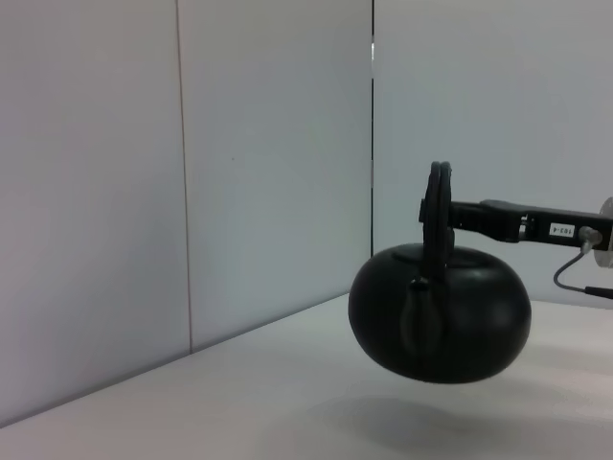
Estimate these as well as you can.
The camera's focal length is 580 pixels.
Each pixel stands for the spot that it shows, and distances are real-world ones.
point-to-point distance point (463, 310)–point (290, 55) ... 48.1 centimeters
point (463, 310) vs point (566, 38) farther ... point (566, 38)
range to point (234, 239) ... 70.0 centimeters
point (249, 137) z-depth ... 70.9 centimeters
